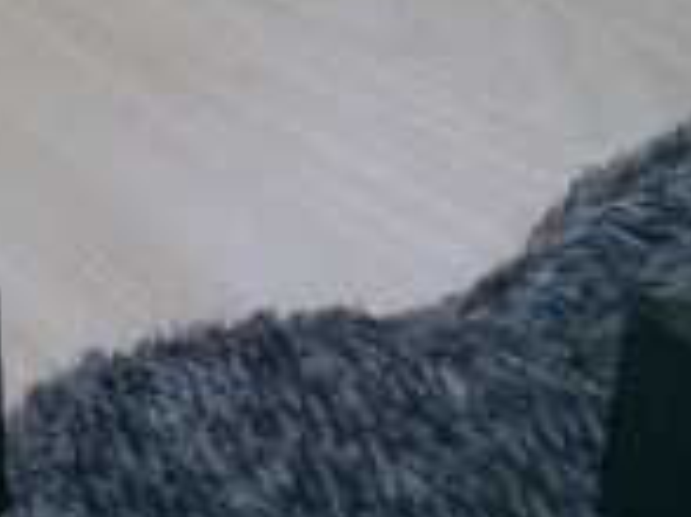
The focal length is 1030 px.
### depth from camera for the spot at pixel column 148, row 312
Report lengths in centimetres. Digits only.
17.0

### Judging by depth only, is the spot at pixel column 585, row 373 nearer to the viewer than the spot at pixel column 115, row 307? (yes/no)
yes

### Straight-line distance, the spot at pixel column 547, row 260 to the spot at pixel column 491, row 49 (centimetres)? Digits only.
7.3

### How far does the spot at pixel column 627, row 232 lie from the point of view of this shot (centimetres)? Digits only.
14.7

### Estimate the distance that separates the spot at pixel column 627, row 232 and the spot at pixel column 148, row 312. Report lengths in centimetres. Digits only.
7.6

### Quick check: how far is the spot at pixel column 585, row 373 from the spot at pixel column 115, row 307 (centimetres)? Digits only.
8.0

